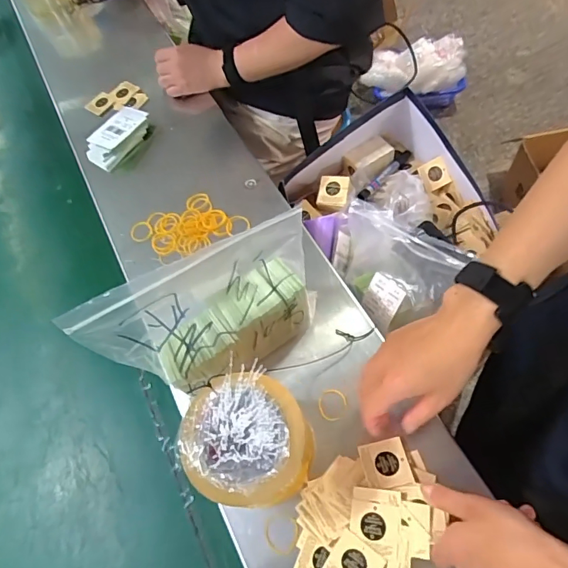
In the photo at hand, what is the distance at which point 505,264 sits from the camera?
35.3 centimetres

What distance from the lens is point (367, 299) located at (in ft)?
1.962

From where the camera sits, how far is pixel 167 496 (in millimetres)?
491

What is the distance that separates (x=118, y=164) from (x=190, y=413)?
478mm

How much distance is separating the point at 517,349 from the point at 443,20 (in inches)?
75.82

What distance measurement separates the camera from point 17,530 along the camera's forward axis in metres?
0.518

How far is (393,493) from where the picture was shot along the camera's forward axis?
42.0 centimetres

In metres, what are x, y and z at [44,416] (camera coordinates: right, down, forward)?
(-0.296, 0.164, 0.556)

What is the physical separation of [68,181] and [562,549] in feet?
2.565

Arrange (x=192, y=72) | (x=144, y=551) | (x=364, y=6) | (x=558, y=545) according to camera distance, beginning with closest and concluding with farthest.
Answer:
(x=558, y=545), (x=144, y=551), (x=364, y=6), (x=192, y=72)

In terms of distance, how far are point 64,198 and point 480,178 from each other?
4.088ft

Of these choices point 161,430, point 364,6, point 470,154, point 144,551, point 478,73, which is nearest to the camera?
point 144,551

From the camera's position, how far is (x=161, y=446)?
0.517 meters

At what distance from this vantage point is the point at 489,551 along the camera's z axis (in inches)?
13.22

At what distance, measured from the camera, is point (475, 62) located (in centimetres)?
168.6

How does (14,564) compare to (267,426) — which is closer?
(267,426)

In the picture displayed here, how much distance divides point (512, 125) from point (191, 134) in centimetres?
125.2

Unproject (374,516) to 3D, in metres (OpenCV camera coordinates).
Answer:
(0.084, 0.216, 0.417)

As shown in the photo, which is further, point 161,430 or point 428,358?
point 161,430

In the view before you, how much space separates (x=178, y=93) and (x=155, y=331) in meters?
0.507

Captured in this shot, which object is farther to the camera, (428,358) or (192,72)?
(192,72)

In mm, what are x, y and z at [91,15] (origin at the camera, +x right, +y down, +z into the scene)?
(-448, -626, 1050)

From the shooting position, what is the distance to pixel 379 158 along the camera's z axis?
2.446 feet
